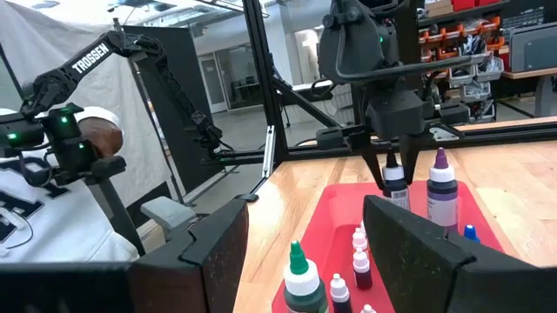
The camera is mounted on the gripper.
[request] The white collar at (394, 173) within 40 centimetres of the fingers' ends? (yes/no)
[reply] yes
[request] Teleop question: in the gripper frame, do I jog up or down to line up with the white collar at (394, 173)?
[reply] down
